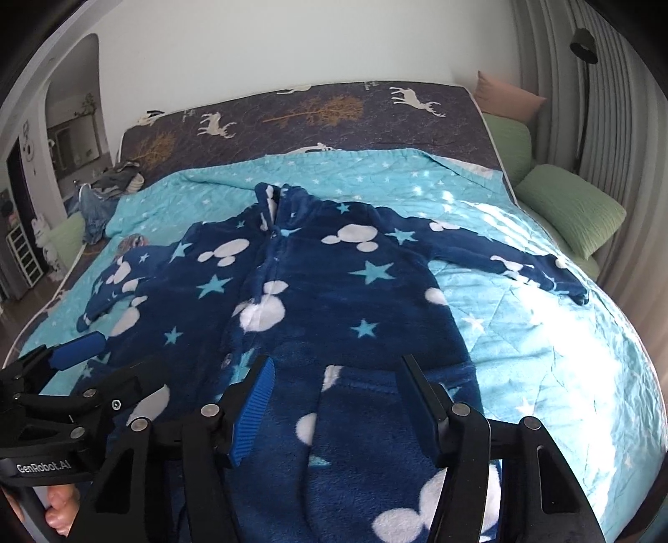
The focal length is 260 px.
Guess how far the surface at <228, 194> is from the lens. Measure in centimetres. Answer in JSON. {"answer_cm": 77.3}
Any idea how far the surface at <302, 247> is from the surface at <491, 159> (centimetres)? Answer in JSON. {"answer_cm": 93.4}
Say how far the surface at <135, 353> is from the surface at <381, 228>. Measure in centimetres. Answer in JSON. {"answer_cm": 37.1}
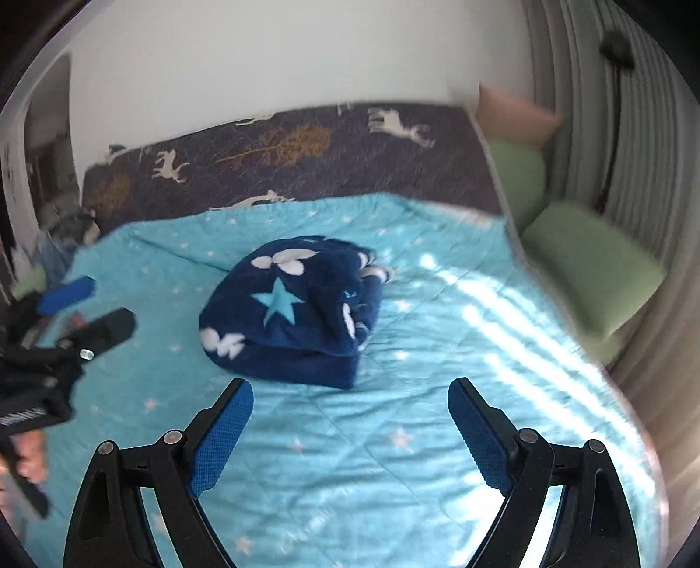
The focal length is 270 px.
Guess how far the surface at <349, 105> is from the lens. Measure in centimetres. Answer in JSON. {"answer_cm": 82.0}
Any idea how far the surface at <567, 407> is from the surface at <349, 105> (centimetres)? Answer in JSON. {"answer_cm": 110.1}
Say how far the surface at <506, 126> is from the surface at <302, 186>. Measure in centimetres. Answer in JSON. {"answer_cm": 83.0}
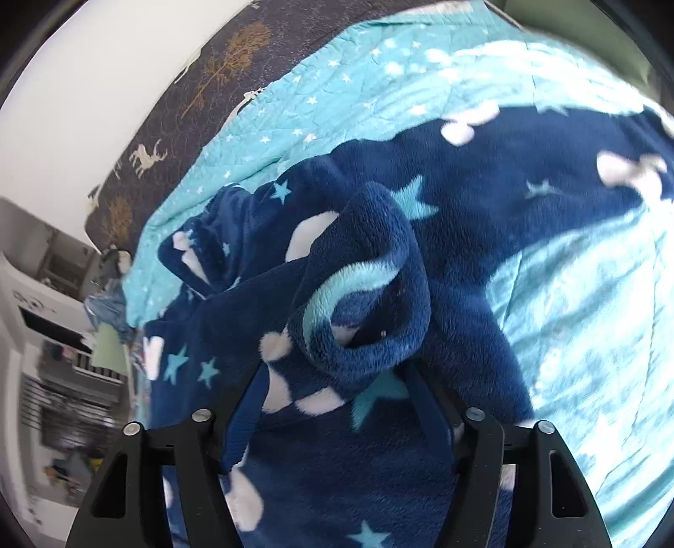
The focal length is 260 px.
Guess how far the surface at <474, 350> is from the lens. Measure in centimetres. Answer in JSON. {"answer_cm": 9.4}
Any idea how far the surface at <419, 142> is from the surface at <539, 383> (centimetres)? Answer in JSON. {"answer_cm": 17.4}
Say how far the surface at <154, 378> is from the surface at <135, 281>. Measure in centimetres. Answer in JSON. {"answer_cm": 90.1}
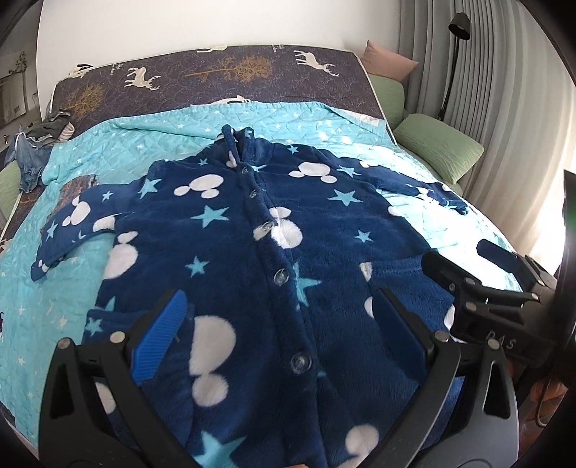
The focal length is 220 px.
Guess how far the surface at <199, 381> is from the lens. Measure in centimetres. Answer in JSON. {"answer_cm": 12.6}
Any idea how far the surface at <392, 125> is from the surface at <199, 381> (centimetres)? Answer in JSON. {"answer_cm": 144.3}
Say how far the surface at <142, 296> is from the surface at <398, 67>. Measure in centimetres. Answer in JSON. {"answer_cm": 157.7}
